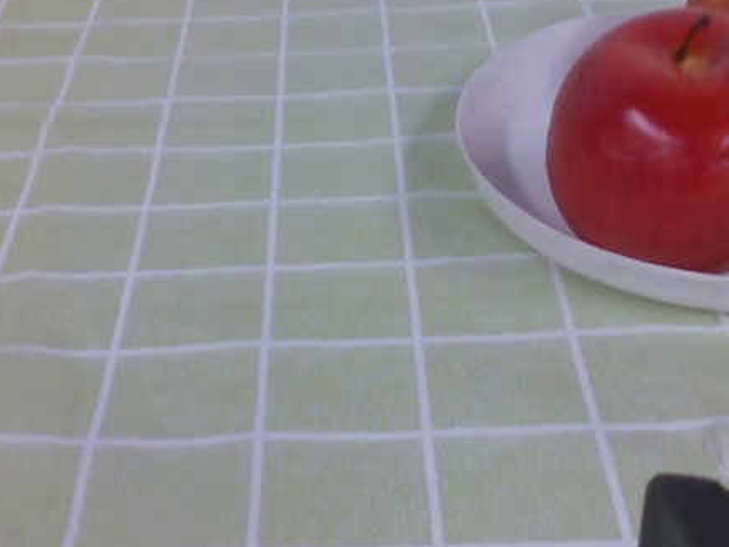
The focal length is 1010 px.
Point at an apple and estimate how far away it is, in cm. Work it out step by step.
Location: (688, 134)
Opposite edges: (655, 262), (718, 12)
Size in pixels = sqrt((718 - 655)^2 + (262 - 12)^2) = 258 px
True size ≈ 7.6 cm
Distance = focal length * true size / size in pixels = 1010 * 7.6 / 258 = 29.8 cm
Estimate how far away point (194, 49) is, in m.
0.476
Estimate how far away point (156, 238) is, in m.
0.366
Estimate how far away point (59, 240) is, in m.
0.369
